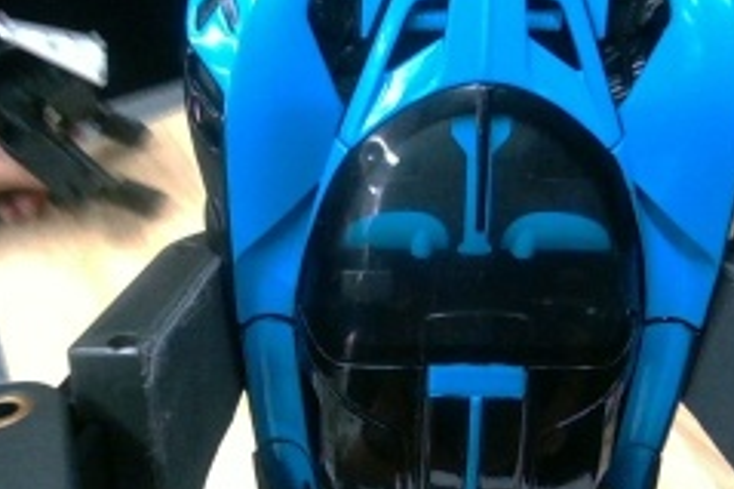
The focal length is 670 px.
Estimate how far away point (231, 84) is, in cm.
7.2
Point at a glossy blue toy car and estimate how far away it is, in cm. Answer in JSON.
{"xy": [495, 44], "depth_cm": 6.9}
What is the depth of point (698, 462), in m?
0.374
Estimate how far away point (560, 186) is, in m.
0.072
